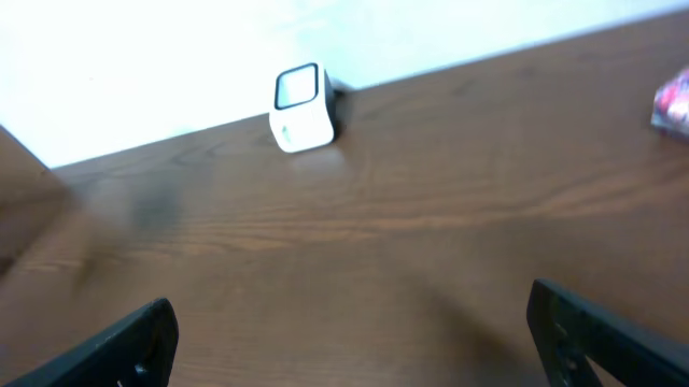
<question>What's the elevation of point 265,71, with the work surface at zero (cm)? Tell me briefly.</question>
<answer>Its height is 8.0 centimeters.</answer>
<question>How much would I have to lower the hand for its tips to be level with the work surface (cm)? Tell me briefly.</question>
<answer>I'd estimate 17.5 centimeters.</answer>
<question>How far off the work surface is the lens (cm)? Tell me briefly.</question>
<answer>The camera is at 25.8 centimeters.</answer>
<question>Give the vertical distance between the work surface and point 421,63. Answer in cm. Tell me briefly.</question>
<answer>Its height is 2.0 centimeters.</answer>
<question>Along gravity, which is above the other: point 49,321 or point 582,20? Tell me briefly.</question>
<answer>It's point 582,20.</answer>
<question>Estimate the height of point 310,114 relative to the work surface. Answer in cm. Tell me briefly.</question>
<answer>It's 5.8 centimeters up.</answer>
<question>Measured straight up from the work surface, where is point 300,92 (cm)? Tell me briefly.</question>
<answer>It's 7.3 centimeters up.</answer>
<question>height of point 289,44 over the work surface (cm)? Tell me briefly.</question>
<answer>It's 11.1 centimeters up.</answer>
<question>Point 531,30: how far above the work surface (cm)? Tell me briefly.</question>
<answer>It's 2.6 centimeters up.</answer>
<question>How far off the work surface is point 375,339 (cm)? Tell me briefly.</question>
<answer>Its height is 0.0 centimeters.</answer>
